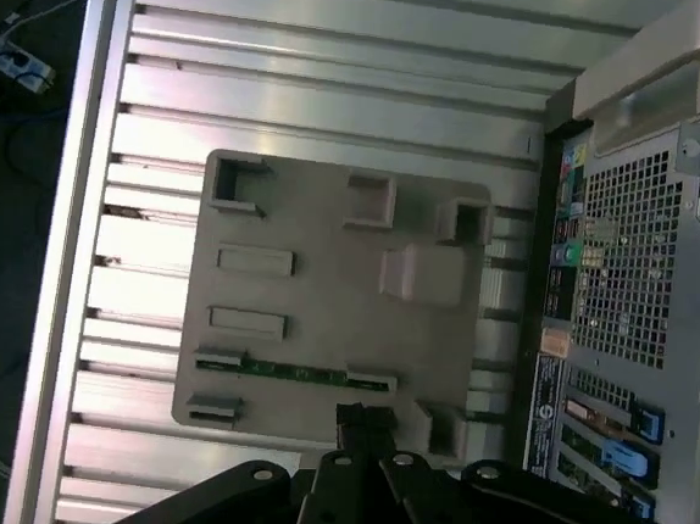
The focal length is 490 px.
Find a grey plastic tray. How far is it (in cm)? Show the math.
Location: (337, 274)
Edge pixels: (190, 286), (474, 321)
Span in the image = √((474 - 190)² + (321 - 286)²) = 286 px
Actual span ≈ 21.4 cm
Distance from the camera = focal length · actual span / span in the image = 490 · 21.4 / 286 = 36.7 cm
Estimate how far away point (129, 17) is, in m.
0.373
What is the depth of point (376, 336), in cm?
36.0
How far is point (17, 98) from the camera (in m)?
1.183
